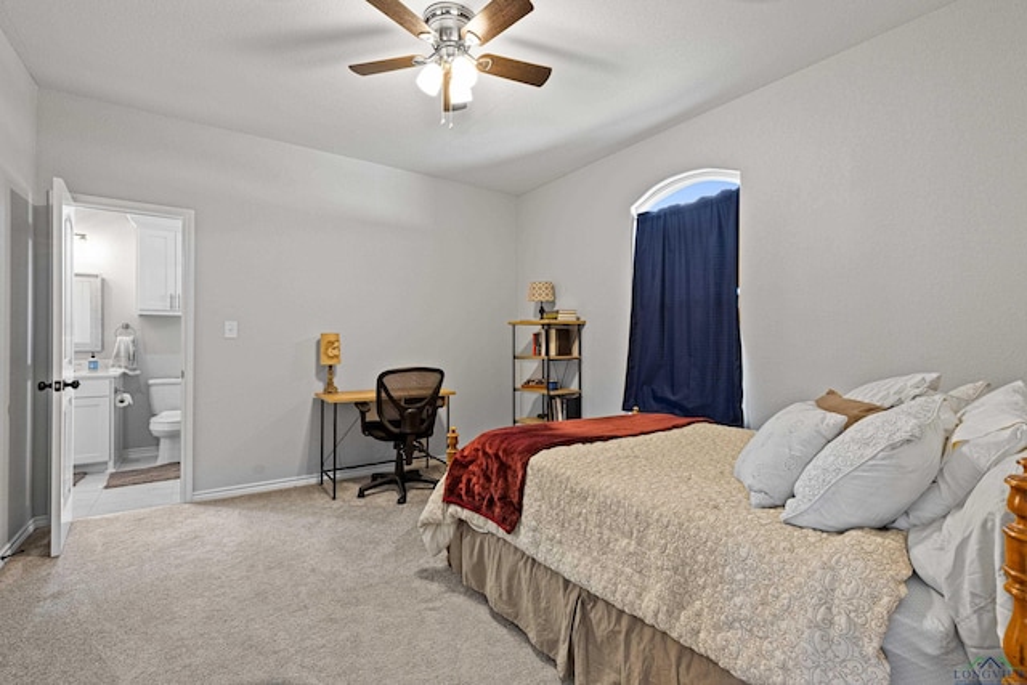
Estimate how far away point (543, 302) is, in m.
4.58
